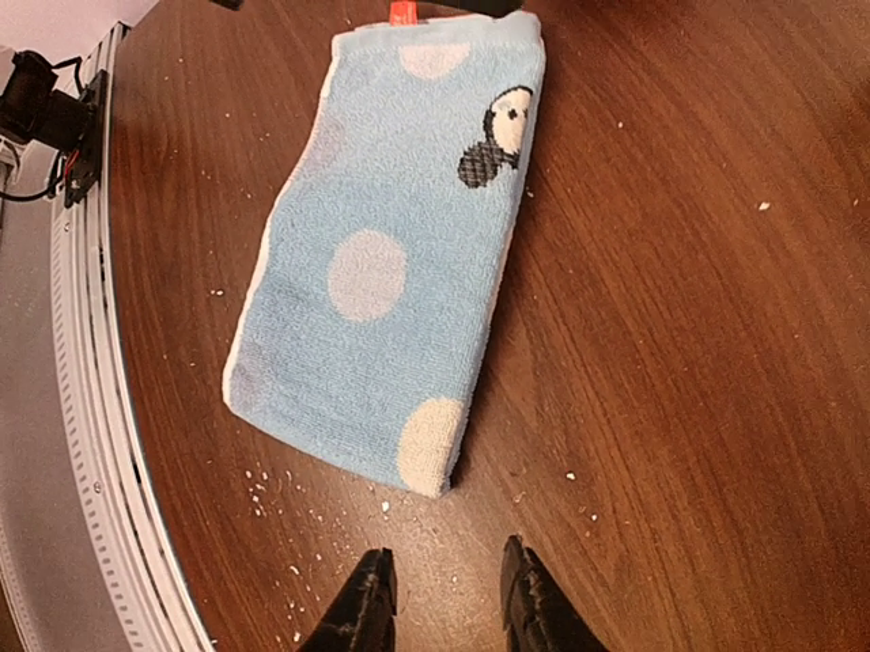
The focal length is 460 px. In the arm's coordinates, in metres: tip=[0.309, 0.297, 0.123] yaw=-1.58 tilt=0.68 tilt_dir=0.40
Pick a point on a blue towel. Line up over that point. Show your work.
Blue towel: pixel (360, 340)
Where the gripper would land: (525, 492)
Offset right in the picture: about -0.078 m
Offset up in the picture: about 0.073 m
Picture right, in the arm's axes = (cos(yaw), sin(yaw)) = (cos(-1.58), sin(-1.58)) = (-0.009, -1.000)
Picture up, in the arm's axes = (-sin(yaw), cos(yaw)) = (1.000, -0.009)
Move = offset right * picture right + offset up * picture up = -0.078 * (-0.009, -1.000) + 0.073 * (1.000, -0.009) = (0.074, 0.077) m
Goal = tip + move = (0.309, 0.297) + (0.074, 0.077) = (0.383, 0.374) m
Length of the move = sqrt(0.074^2 + 0.077^2) = 0.107 m
Lined up already (within 0.02 m)? 0.107 >= 0.02, so no
